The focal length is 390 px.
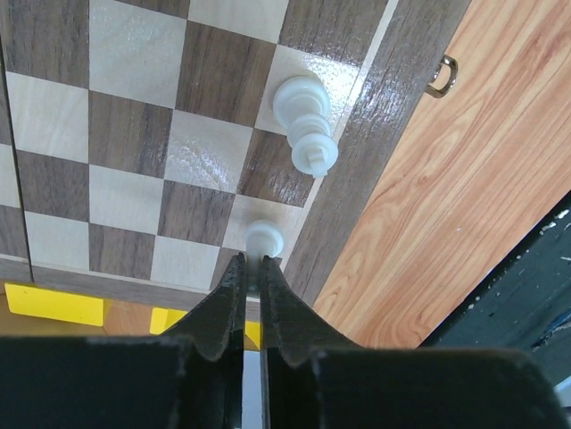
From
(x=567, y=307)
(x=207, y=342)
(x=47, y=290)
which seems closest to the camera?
(x=207, y=342)

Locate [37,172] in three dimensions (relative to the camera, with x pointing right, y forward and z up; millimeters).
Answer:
(-100, 149, 17)

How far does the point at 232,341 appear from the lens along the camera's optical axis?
0.072 metres

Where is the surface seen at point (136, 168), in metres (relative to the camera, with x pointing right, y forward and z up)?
(-0.060, 0.151, 0.018)

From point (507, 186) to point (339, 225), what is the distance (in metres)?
0.091

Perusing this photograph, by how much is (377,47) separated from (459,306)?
188 millimetres

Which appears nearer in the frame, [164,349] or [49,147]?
[164,349]

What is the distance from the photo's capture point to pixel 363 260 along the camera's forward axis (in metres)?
0.225

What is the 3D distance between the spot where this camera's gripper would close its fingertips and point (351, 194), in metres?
0.051

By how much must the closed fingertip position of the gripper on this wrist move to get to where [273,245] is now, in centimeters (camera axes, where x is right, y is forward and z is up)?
(0.7, 0.7, 0.6)

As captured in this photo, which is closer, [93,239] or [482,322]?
[93,239]

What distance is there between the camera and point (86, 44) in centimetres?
12.2

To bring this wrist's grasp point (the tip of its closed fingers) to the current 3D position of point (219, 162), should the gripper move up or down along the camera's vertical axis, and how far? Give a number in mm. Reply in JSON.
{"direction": "up", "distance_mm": 40}

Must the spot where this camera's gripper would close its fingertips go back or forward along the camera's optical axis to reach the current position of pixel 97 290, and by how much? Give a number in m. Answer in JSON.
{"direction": "forward", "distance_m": 0.043}

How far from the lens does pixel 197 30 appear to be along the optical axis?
122 millimetres

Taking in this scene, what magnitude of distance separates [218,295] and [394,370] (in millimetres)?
72

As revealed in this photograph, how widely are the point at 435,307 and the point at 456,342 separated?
0.045 m

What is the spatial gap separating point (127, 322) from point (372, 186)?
183 millimetres

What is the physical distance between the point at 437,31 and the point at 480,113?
0.196 feet

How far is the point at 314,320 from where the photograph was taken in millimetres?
87

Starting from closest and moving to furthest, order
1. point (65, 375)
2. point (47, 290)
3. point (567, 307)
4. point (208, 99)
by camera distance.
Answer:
point (65, 375) → point (208, 99) → point (47, 290) → point (567, 307)

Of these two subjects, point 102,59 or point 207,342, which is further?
point 102,59

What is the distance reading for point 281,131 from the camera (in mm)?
146

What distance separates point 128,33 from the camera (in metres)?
0.121

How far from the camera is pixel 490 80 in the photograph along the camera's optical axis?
165mm

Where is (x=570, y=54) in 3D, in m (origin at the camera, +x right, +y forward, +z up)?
(0.113, 0.161, 0.064)

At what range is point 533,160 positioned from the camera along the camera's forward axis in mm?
191
